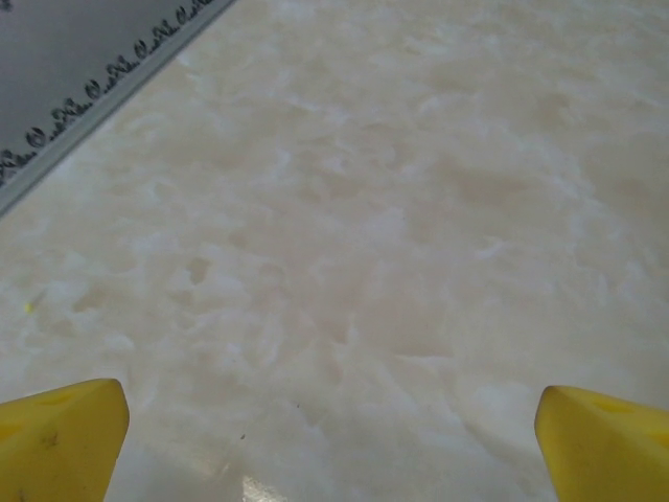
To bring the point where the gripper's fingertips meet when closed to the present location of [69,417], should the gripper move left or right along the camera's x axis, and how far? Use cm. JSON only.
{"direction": "left", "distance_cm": 4.9}

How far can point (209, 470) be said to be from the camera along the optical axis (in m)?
0.146

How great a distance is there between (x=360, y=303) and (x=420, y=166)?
8.8 centimetres

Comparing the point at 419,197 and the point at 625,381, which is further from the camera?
the point at 419,197

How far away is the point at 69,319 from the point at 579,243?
0.235m

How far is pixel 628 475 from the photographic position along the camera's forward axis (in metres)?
0.067

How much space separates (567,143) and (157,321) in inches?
9.14

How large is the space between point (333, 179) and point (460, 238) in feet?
0.234

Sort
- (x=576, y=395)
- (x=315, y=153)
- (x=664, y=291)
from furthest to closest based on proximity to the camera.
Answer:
(x=315, y=153)
(x=664, y=291)
(x=576, y=395)

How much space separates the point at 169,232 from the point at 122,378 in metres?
0.072

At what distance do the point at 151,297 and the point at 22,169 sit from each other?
0.153 meters

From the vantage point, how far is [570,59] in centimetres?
27.0

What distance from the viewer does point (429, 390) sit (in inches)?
6.28

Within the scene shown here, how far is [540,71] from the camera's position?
26.3 cm

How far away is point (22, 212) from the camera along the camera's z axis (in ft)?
0.697

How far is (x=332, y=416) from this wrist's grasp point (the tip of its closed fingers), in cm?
6.7

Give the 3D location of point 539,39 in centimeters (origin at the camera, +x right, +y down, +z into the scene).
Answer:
(14.8, -15.0, 28.3)

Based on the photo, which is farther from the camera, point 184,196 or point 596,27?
point 596,27

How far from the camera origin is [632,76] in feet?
0.850

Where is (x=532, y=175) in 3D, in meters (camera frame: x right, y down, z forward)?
(0.108, -0.042, 0.216)

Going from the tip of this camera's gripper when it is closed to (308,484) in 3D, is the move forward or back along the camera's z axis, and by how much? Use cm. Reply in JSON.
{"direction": "forward", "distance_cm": 4.9}

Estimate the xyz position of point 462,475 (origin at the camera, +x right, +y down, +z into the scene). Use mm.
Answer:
(48, 78, 144)

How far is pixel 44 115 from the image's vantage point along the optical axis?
287 mm

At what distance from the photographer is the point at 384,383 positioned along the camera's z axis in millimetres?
161

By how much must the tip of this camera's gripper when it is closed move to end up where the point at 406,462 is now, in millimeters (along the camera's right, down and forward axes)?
(27, 40, 53)

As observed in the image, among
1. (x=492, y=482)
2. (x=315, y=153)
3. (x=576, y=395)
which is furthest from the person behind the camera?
(x=315, y=153)

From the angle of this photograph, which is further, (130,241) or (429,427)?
(130,241)
